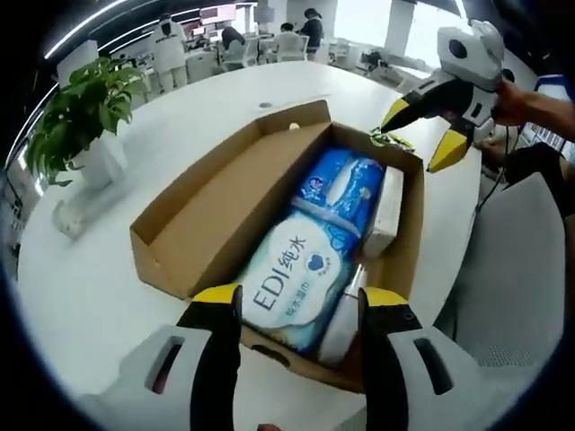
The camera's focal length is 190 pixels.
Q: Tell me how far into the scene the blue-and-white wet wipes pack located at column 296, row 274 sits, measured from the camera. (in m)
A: The camera is 0.16 metres from the blue-and-white wet wipes pack located at column 296, row 274.
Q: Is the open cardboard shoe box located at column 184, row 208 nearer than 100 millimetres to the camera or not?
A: nope
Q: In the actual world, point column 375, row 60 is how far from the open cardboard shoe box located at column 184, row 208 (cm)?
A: I'd say 513 centimetres.
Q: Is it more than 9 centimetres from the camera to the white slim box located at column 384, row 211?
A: yep
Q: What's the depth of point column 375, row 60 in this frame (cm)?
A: 325 centimetres, roughly.
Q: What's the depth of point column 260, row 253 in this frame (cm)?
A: Somewhere near 17 centimetres.
